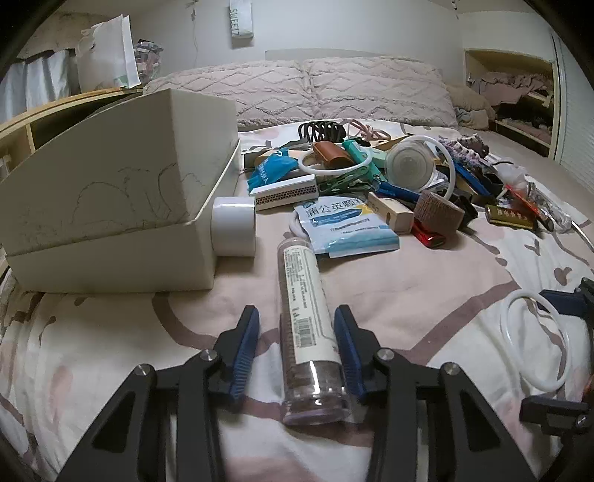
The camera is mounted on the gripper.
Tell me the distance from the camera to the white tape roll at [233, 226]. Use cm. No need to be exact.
14 cm
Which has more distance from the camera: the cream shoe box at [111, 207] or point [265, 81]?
point [265, 81]
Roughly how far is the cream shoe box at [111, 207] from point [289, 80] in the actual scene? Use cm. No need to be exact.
85 cm
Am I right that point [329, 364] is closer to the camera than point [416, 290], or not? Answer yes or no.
yes
